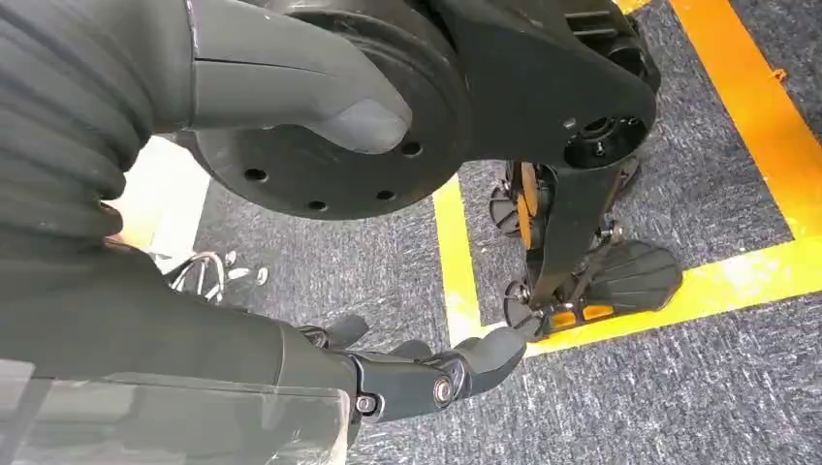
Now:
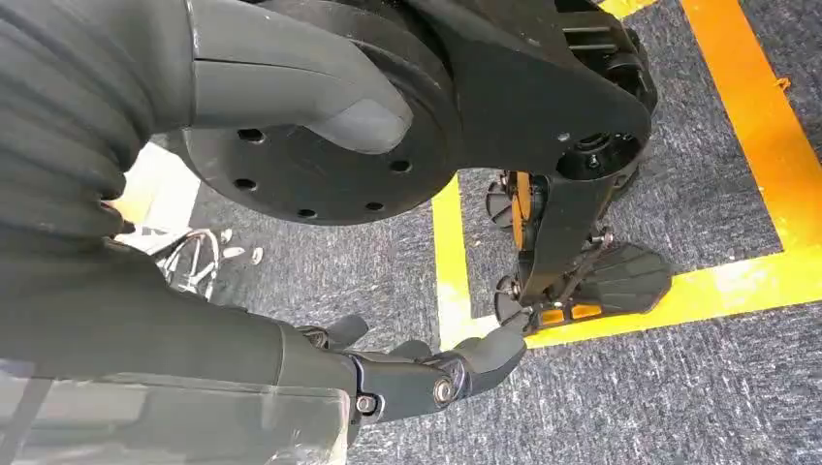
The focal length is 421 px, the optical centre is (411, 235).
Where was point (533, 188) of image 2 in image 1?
[540, 183]
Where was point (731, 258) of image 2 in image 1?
[741, 249]
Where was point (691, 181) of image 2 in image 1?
[695, 175]
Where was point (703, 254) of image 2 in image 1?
[712, 247]
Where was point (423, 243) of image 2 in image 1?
[428, 254]
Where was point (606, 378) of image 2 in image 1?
[623, 379]
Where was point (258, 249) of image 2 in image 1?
[263, 269]
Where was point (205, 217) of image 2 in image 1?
[209, 240]
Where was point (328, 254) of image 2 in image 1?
[333, 270]
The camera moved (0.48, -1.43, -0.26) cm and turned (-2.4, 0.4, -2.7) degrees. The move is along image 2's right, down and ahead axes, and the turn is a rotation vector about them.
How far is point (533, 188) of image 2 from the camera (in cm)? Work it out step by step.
Same point in image 1: (540, 183)
Lens distortion: small
Corrected for the turn = (540, 183) rotated by (2.4, -0.4, 2.7) degrees = (540, 171)
Shift in y = 171 − 188 = -17 px
Pixels from centre = 171 − 235 = -64 px
Depth = (focal length × move down − pixels from centre × move ahead) / shift = (421 × (-1.43) − (-64) × (-0.26)) / (-17) = (-602.03 − 16.64) / (-17) = -618.67 / (-17) = 36.4 cm
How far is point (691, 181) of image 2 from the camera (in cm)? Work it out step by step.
Same point in image 1: (695, 175)
Lens distortion: small
Corrected for the turn = (695, 175) rotated by (2.4, -0.4, 2.7) degrees = (695, 171)
Shift in y = 171 − 181 = -10 px
Pixels from centre = 171 − 235 = -64 px
Depth = (focal length × move down − pixels from centre × move ahead) / shift = (421 × (-1.43) − (-64) × (-0.26)) / (-10) = (-602.03 − 16.64) / (-10) = -618.67 / (-10) = 61.9 cm
